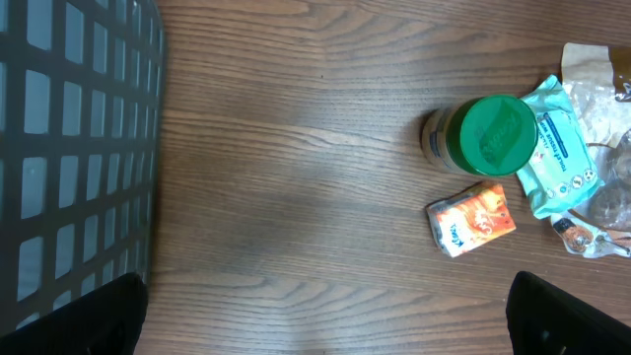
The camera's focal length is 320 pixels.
Query: how long is the orange packet located at (469, 217) actually, not in the image
Result: It measures roughly 7.7 centimetres.
Query: Confirm or deny: the orange packet located at (469, 217) is wider than 9 centimetres.
Result: no
Query: So which is further, the green lid located at (491, 131) or the orange packet located at (469, 217)?
Result: The orange packet is further.
Query: I need the actual distance from the green lid located at (491, 131) to the teal wipes packet located at (559, 178), not the on-screen one.
Result: Looks like 13.9 centimetres.
Query: Say the depth of the teal wipes packet located at (559, 178).
Result: Around 31.5 centimetres.
